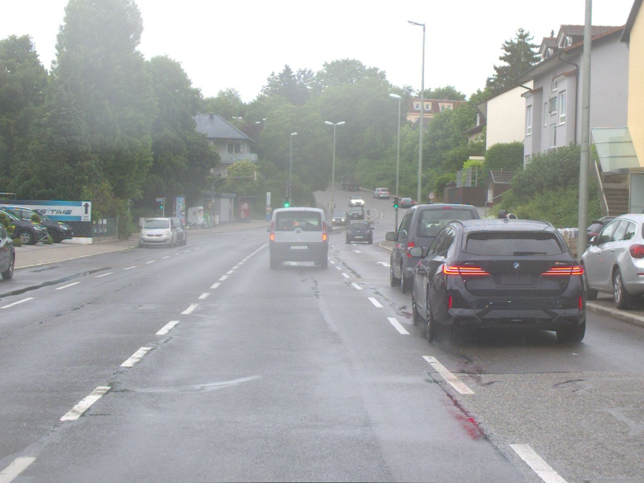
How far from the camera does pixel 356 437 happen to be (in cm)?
970

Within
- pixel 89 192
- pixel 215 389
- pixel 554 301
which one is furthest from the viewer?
pixel 89 192

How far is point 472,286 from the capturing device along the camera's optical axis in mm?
15737

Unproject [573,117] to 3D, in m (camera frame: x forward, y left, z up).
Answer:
(69.49, -12.66, 6.19)

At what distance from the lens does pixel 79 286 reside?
30.3 meters

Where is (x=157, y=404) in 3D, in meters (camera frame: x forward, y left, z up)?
(11.42, 1.36, -1.34)

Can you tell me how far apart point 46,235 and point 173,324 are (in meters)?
43.5

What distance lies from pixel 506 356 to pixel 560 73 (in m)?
62.2

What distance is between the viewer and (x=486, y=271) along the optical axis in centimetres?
1564

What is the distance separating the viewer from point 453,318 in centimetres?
1570

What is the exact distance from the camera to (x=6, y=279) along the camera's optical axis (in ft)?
103

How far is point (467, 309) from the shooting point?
15800mm

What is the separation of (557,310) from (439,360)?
1.65m

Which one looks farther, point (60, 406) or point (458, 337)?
point (458, 337)

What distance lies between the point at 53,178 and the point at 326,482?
218 feet

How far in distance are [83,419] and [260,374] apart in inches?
133

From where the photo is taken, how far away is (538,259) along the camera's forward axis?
51.8 feet

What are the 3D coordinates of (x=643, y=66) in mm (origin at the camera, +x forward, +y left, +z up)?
(56035, -13042, 7060)

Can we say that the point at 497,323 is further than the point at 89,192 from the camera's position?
No

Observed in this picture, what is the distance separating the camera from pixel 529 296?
51.6 feet

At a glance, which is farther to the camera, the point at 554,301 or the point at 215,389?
the point at 554,301

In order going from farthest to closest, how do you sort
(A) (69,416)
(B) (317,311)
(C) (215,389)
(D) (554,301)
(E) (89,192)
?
(E) (89,192), (B) (317,311), (D) (554,301), (C) (215,389), (A) (69,416)

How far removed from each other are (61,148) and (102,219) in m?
4.76
